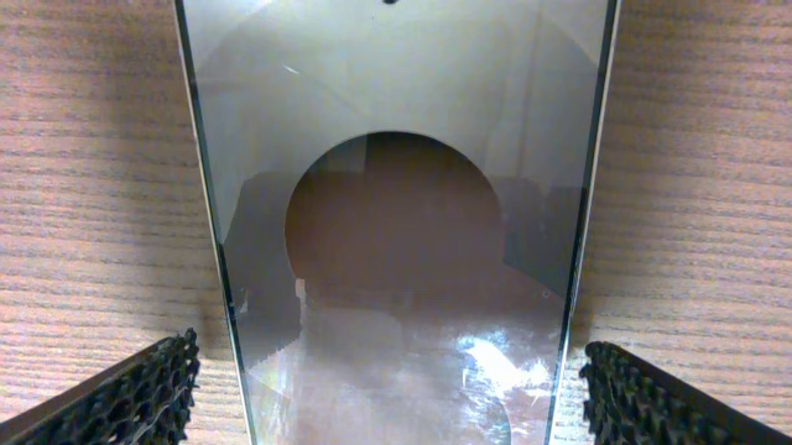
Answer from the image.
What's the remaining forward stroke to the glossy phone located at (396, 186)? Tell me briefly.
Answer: The glossy phone located at (396, 186): 0.010 m.
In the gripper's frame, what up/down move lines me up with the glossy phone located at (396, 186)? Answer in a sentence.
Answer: It's 0.041 m up.
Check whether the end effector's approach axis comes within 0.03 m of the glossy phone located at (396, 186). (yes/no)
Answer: no
